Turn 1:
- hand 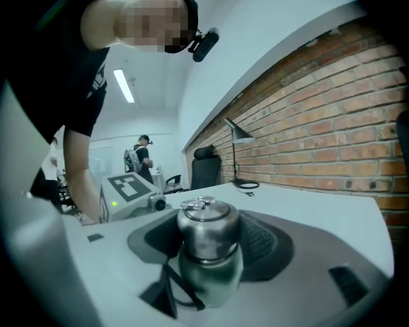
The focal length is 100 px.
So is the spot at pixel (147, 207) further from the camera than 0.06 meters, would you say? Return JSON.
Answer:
{"result": true}
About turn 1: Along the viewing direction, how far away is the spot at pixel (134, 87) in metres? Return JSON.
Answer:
{"result_m": 1.82}
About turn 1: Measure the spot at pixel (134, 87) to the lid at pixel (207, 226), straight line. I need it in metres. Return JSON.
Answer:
{"result_m": 3.34}
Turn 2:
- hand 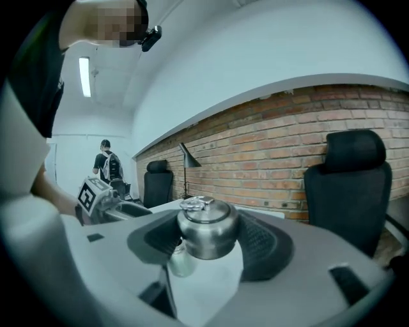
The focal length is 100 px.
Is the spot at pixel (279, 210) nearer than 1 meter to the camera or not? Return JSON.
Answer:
{"result": true}
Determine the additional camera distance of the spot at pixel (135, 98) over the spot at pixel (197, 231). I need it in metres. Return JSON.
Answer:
{"result_m": 2.15}
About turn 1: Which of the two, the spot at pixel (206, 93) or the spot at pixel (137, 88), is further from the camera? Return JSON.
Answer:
{"result": "spot at pixel (137, 88)"}
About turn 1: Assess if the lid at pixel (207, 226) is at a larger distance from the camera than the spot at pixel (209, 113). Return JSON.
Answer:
{"result": false}
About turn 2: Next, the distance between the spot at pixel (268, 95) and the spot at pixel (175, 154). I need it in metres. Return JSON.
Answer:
{"result_m": 1.05}
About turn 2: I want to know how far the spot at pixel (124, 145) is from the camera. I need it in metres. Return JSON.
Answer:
{"result_m": 2.54}
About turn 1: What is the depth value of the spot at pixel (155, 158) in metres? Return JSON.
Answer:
{"result_m": 3.06}
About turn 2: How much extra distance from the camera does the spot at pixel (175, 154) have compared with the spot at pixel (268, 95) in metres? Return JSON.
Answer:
{"result_m": 0.64}
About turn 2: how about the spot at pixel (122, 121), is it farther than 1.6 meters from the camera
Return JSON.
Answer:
{"result": true}
